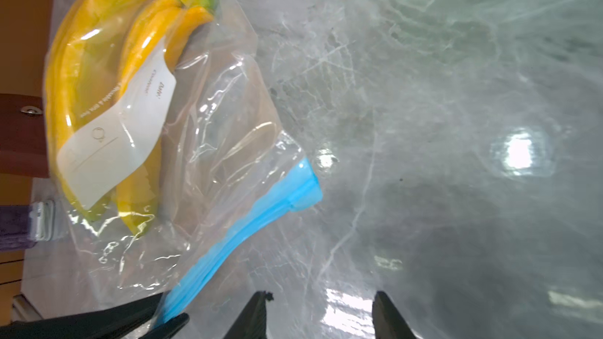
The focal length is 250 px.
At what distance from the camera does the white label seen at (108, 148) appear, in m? 0.184 metres.
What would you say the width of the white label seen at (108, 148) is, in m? 0.043 metres.
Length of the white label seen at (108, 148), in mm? 112 millimetres.
